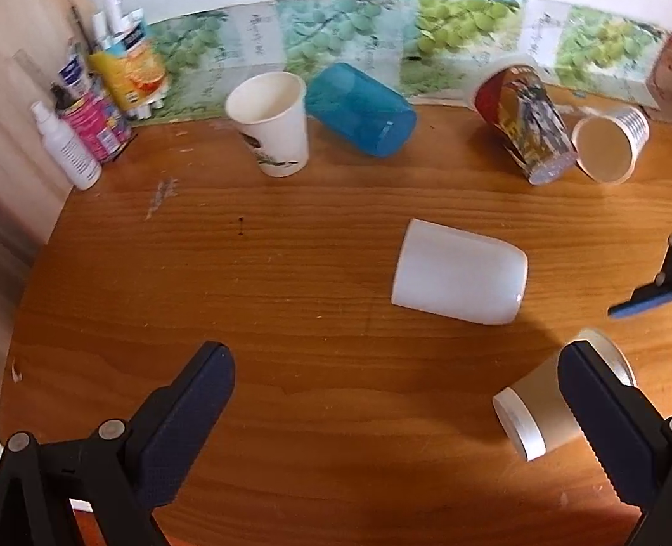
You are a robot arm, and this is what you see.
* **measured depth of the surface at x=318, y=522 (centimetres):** 24.0
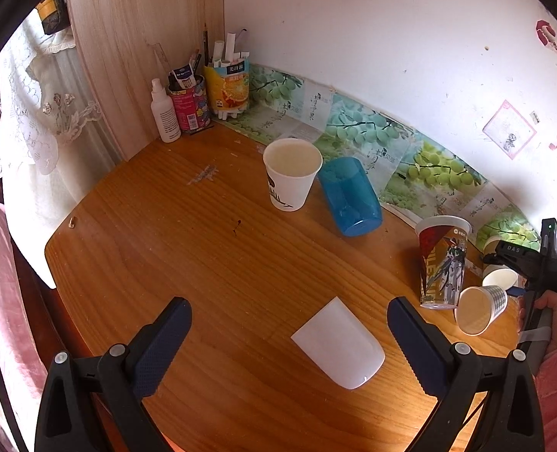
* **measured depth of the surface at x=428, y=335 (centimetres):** 6.8
